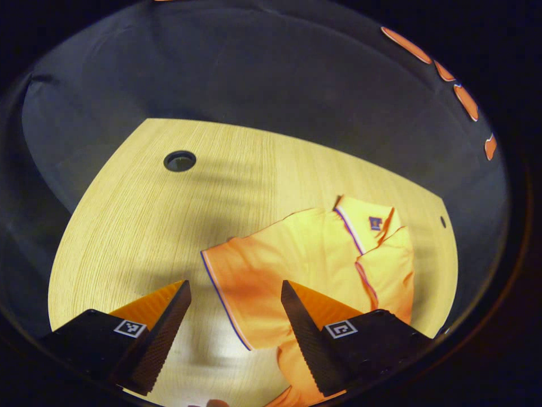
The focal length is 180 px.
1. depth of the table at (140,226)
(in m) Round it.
0.19 meters
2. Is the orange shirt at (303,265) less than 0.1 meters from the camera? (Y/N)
N
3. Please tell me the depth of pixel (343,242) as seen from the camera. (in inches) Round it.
10 inches
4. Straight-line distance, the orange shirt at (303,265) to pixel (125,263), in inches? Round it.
9 inches
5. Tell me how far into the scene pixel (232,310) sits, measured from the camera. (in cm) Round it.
16 centimeters
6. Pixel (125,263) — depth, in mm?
155 millimeters
